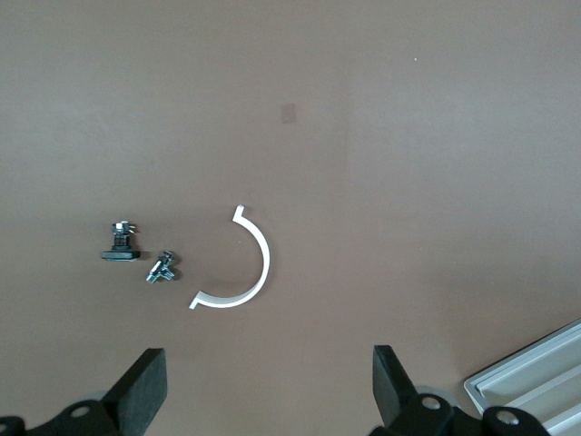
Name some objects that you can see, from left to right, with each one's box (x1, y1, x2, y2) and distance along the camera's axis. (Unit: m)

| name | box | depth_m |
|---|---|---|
| silver metal fitting | [146, 251, 175, 283] | 0.584 |
| white curved plastic part | [190, 204, 271, 310] | 0.600 |
| white plastic tray | [464, 320, 581, 436] | 0.578 |

